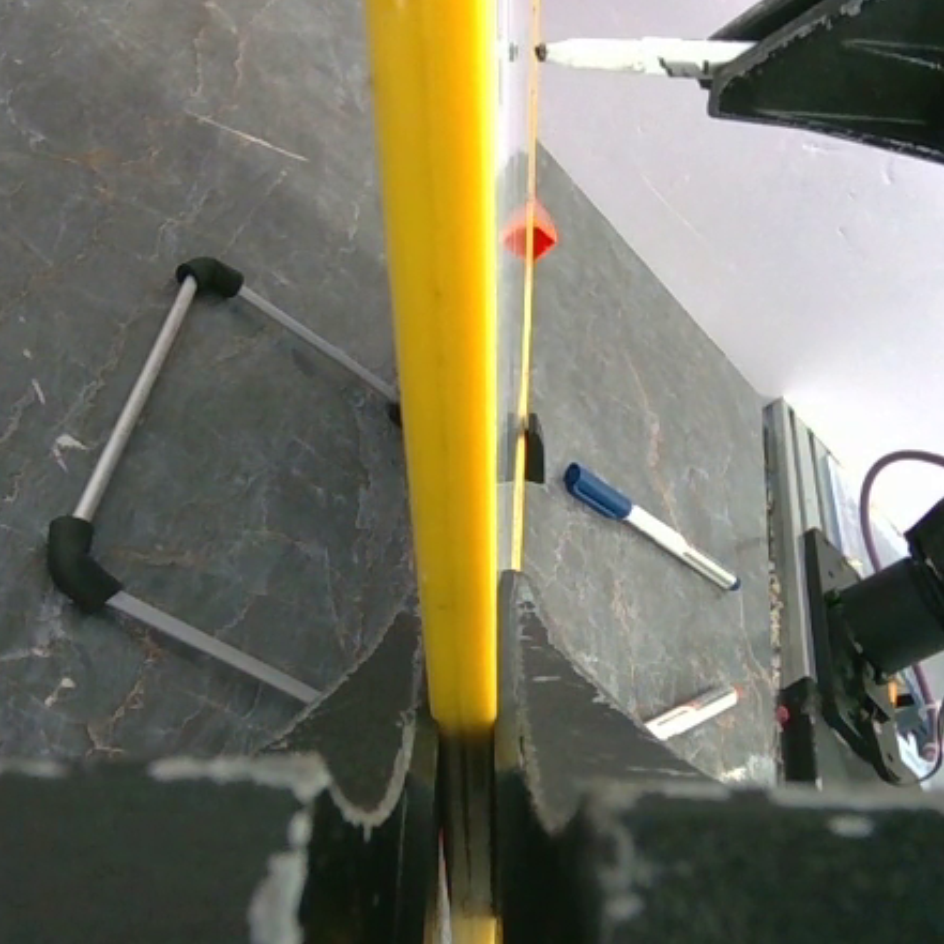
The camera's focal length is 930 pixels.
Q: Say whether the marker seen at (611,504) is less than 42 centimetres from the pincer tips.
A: Yes
